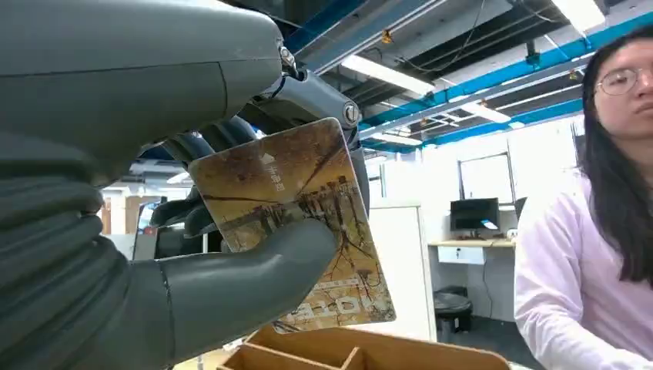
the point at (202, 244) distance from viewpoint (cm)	98.2
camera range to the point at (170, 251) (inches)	42.1
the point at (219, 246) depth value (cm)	99.7
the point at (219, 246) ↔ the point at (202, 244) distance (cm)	4.6
